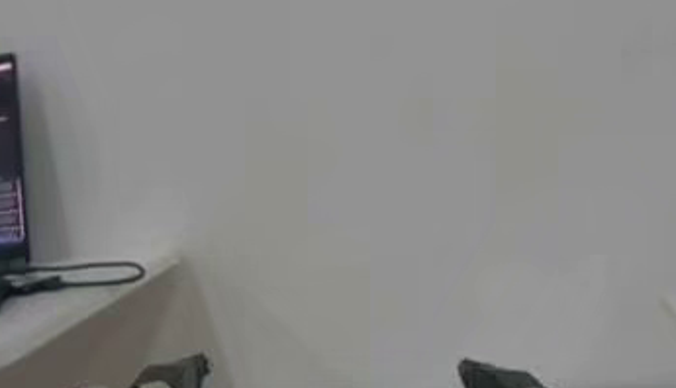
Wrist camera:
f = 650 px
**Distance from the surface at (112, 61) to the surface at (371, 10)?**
31.5 cm

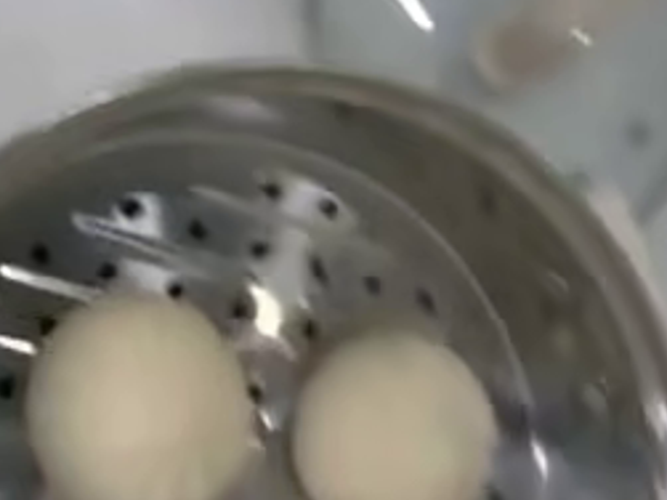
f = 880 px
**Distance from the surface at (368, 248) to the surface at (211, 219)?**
6.2 cm

